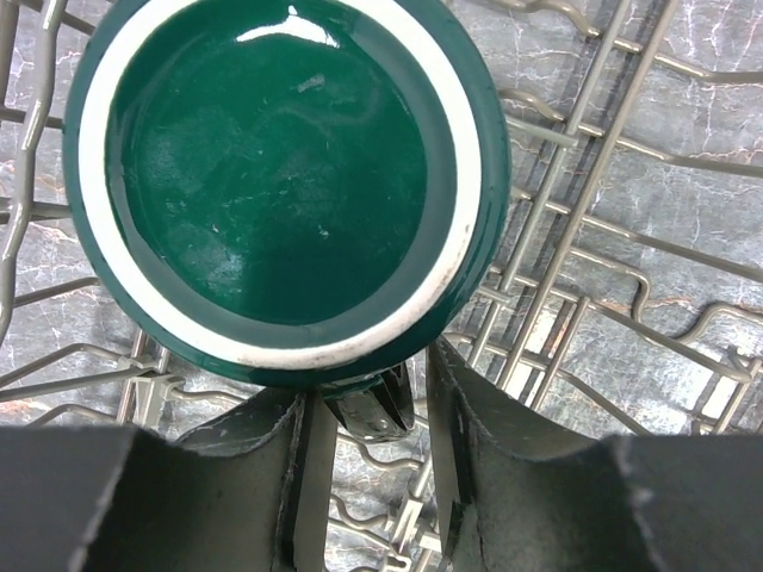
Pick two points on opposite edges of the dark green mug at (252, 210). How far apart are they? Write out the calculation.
Real span ≈ 8.0 cm
Opposite edges: (72, 210), (504, 210)
Span in pixels = 504 − 72 = 432 px
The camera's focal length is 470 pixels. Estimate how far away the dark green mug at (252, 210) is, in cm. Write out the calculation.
Depth = focal length × real span / span in pixels = 470 × 8.0 / 432 = 8.7 cm
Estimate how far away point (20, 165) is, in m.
0.116
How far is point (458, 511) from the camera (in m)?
0.078
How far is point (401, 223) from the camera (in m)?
0.086
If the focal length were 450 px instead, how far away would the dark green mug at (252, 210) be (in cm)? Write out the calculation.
Depth = focal length × real span / span in pixels = 450 × 8.0 / 432 = 8.3 cm
